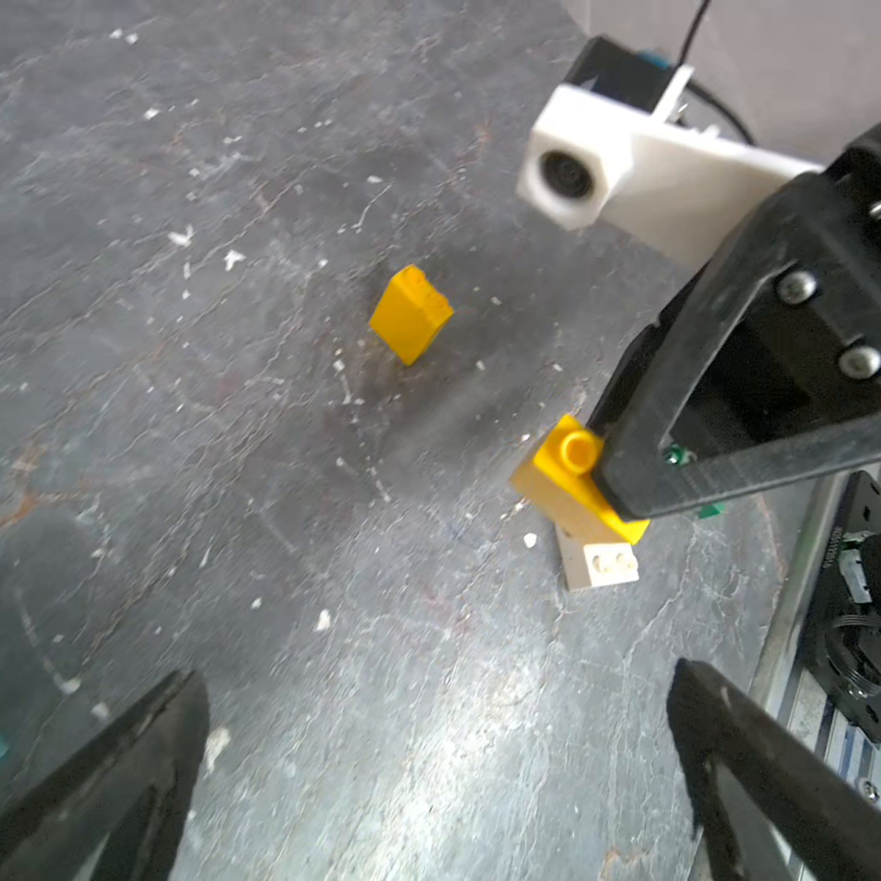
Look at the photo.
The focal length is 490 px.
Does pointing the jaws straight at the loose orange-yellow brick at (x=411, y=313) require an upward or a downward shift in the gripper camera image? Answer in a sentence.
Nudge it up.
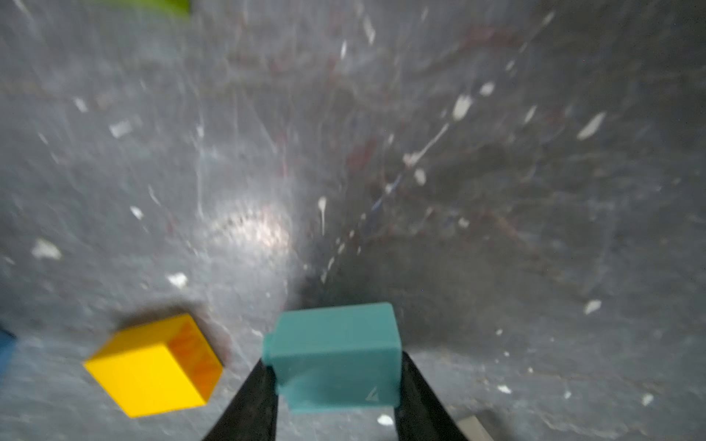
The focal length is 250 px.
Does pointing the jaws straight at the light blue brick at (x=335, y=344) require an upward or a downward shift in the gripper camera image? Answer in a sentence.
Nudge it up.
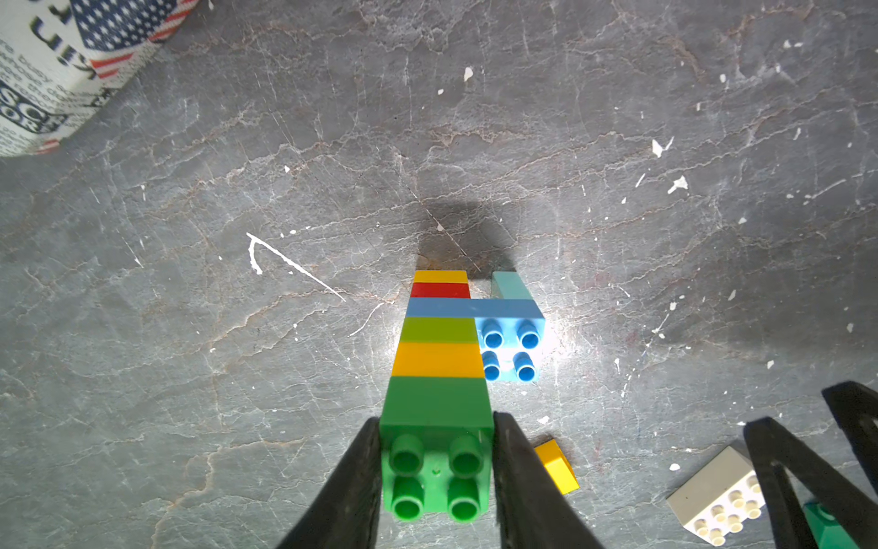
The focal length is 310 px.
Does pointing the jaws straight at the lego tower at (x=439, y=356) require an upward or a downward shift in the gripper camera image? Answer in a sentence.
Nudge it up.
